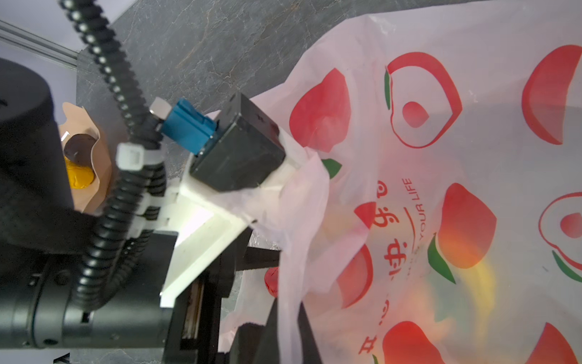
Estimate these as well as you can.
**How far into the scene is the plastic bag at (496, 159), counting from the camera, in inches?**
7.9in.

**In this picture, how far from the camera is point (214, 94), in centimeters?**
35.3cm.

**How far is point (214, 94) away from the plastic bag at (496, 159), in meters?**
0.337m.

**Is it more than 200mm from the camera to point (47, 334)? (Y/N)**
N.

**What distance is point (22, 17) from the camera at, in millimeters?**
525mm.

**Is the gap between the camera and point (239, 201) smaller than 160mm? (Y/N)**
Y.

